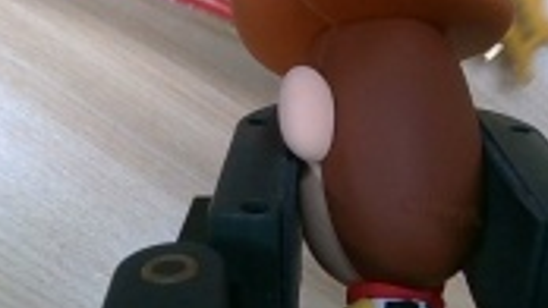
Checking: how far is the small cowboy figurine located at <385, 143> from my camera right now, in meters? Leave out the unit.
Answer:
0.09
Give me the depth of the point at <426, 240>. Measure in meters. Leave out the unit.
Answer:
0.08
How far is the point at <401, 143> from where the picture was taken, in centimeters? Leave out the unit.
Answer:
9
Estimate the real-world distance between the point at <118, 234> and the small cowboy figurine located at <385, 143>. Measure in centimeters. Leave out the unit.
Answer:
10
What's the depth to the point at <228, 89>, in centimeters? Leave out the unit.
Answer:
17
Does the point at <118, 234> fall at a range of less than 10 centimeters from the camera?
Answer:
No.
